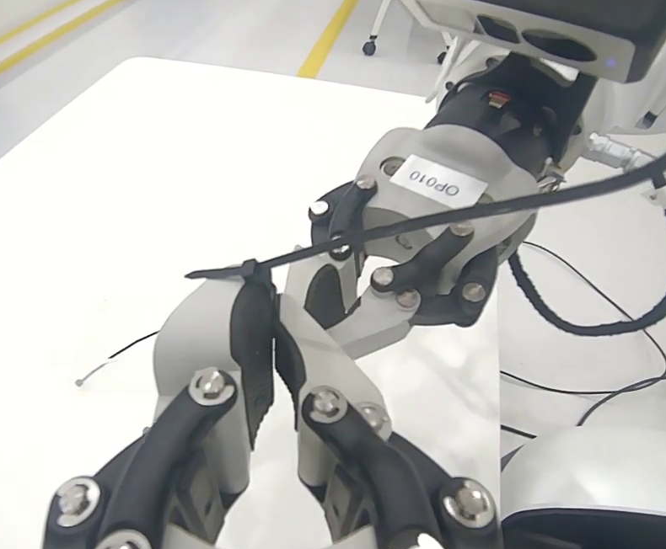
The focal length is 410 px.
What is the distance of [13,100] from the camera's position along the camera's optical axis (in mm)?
1726

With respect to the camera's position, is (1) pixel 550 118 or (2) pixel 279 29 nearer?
(1) pixel 550 118

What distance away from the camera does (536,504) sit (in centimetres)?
55.8

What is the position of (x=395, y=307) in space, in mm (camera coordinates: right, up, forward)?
(23, -12, 153)

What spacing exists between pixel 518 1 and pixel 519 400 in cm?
106.3

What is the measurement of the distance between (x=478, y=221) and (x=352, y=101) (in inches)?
19.85

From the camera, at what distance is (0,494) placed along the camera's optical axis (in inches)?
8.90

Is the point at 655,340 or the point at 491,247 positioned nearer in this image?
the point at 491,247

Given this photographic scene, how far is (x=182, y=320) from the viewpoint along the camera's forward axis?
3.31 inches

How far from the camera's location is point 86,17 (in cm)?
237.4

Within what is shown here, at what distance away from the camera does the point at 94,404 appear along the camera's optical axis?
27.6 centimetres

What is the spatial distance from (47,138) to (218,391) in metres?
0.577

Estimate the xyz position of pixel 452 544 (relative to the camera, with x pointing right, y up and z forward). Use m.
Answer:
(0.020, -0.046, 0.069)

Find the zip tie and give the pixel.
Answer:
(479, 211)

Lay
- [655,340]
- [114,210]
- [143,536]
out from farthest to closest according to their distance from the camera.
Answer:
[655,340] → [114,210] → [143,536]

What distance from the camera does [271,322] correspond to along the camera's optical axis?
10.8 cm

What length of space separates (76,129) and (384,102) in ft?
1.422

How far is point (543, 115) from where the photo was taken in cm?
18.3
